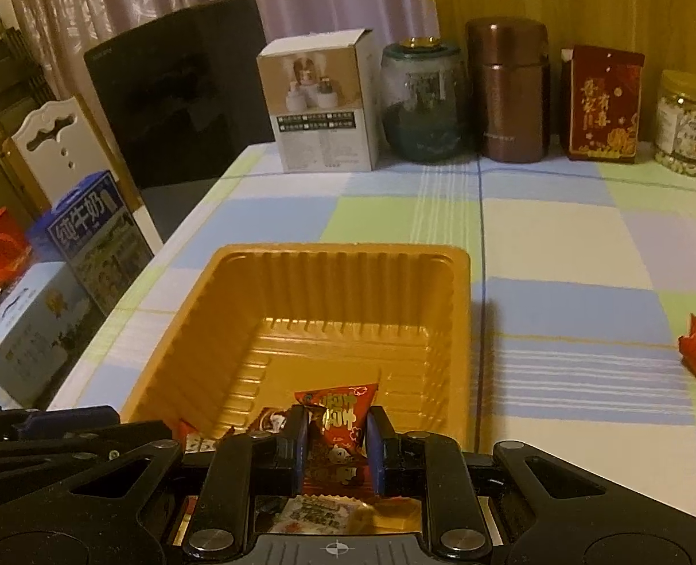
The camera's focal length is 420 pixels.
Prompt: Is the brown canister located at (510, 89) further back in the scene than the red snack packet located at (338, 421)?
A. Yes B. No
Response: A.

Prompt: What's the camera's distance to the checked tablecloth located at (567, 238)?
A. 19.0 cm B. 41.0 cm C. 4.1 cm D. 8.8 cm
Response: B.

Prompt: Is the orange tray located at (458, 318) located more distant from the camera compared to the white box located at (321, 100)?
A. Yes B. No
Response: B.

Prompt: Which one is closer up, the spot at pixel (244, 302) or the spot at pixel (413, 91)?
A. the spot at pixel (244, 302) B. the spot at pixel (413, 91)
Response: A.

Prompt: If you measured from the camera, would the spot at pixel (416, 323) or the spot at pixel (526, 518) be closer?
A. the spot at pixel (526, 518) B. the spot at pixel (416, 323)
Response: A.

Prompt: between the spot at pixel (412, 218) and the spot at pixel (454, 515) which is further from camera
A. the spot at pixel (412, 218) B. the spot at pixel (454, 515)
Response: A.

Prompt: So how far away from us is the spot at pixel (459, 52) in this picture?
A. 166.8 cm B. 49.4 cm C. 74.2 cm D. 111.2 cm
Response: B.

